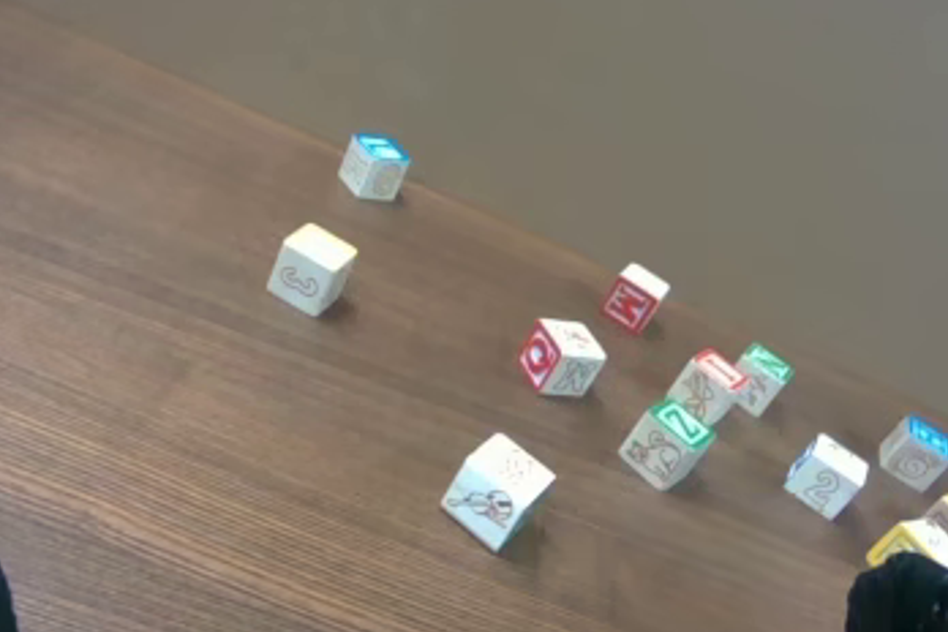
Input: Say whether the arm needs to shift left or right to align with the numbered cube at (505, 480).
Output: Right, no doubt.
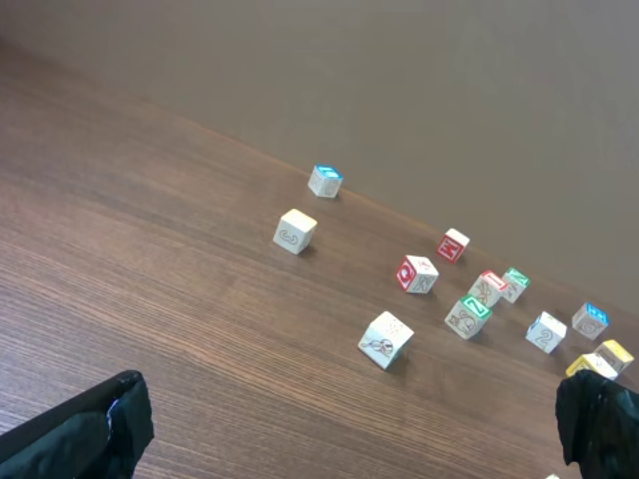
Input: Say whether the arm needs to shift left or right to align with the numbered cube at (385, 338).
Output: Right, no doubt.
